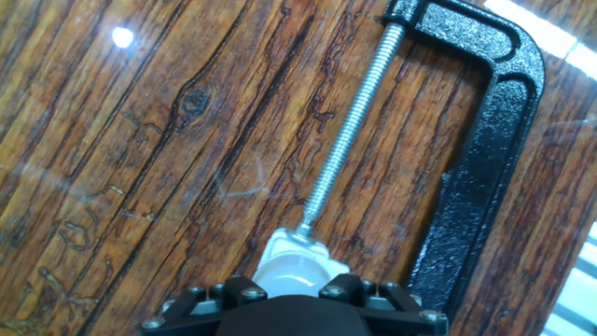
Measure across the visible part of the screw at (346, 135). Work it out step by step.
Actual size ≈ 17.1 cm
Edge pixels: (300, 235), (398, 25)
Size in the image = sqrt((398 - 300)^2 + (235 - 25)^2) = 232 px
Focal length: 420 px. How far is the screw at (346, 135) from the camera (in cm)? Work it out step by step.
Depth = focal length * actual size / size in the image = 420 * 17.1 / 232 = 31.0 cm
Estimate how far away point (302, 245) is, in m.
0.30
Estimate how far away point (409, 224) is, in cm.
33.0
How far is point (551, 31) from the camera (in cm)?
33.2
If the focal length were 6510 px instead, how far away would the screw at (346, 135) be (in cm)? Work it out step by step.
Depth = focal length * actual size / size in the image = 6510 * 17.1 / 232 = 479.8 cm
